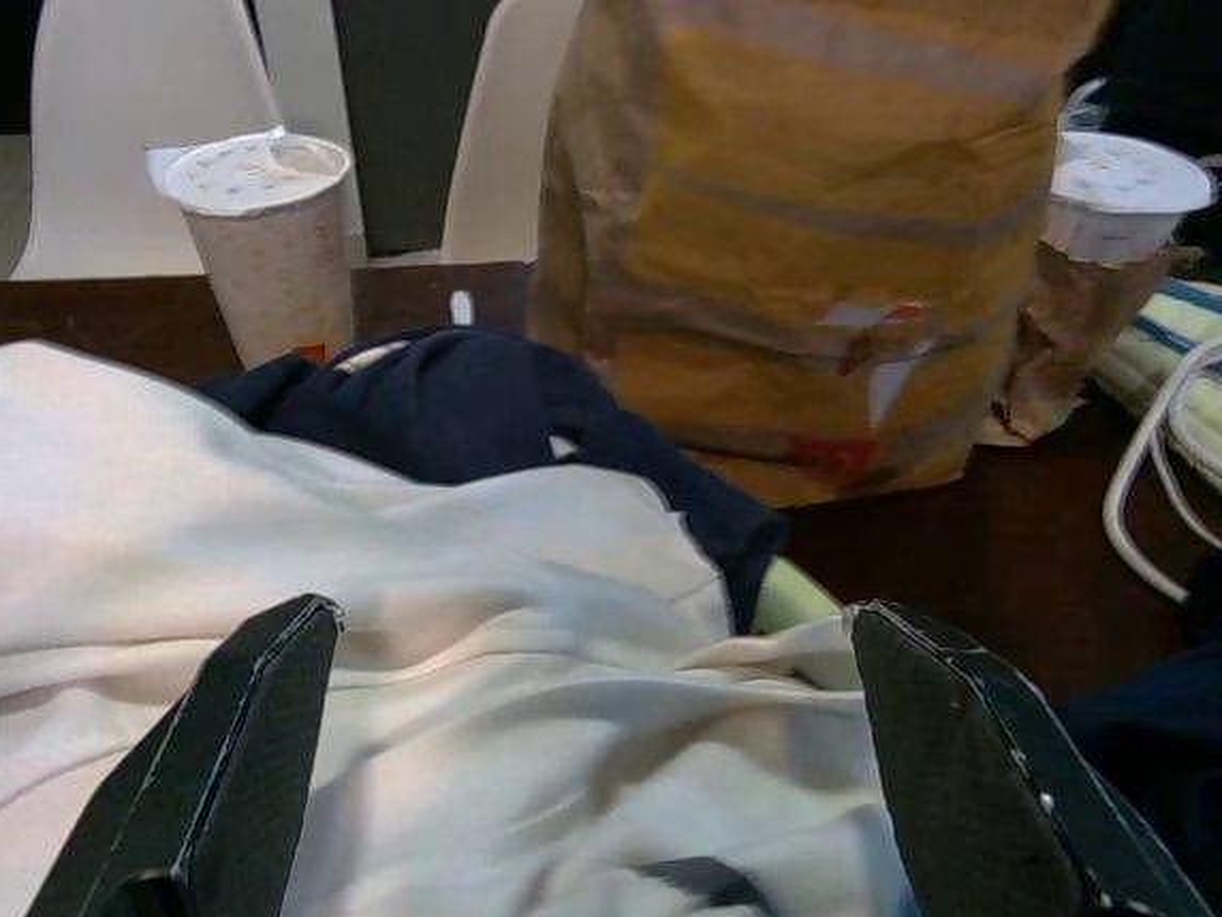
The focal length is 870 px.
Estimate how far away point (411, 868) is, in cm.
10.6
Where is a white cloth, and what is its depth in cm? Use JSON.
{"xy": [550, 721], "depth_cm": 12.1}
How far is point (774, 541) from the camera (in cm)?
26.1
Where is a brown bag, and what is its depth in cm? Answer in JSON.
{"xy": [797, 187], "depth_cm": 24.8}
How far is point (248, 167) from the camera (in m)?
0.390
